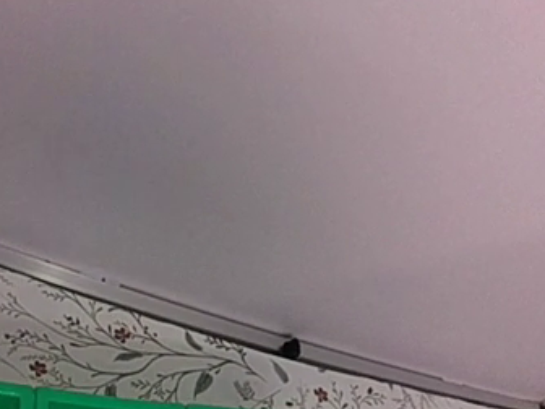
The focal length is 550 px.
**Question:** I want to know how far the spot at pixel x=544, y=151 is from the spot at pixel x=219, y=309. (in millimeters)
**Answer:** 371mm.

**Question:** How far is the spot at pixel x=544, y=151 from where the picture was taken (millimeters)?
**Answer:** 440mm.

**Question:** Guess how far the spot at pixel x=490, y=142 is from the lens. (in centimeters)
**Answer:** 43.2cm.

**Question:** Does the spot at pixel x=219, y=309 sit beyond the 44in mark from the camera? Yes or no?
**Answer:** No.

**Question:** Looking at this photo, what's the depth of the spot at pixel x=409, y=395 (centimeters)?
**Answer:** 68.0cm.

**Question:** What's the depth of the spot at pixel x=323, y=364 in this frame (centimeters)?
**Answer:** 65.1cm.

